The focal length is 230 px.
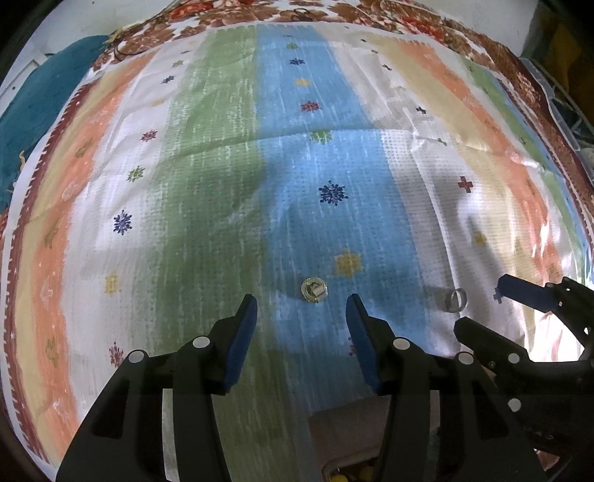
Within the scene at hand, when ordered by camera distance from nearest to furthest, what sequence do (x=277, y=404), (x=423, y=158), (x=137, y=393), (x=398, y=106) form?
(x=137, y=393) < (x=277, y=404) < (x=423, y=158) < (x=398, y=106)

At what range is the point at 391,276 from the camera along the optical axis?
161 millimetres

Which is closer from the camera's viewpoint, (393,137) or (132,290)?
(132,290)

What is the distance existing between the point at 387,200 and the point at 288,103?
0.491ft

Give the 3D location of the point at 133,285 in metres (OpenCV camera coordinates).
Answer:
(-0.131, 0.032, 0.142)

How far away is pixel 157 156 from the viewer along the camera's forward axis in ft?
0.612

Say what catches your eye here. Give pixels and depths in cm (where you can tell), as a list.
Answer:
- striped cloth (223, 185): 17.9 cm
- gold ring (314, 290)

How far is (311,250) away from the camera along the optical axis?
165mm

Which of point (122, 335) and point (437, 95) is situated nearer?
point (122, 335)

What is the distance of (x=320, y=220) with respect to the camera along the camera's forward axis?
0.173 metres

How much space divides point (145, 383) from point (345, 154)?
21.0cm

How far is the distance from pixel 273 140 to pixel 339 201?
0.085 m

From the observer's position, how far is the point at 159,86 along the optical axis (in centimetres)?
22.5

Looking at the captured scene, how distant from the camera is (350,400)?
5.11 inches

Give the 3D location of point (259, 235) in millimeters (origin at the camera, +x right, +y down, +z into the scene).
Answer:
(-30, -7, 167)

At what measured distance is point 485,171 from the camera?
0.198m

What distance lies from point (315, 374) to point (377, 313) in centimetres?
6.2

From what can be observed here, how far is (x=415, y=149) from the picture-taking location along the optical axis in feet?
0.649
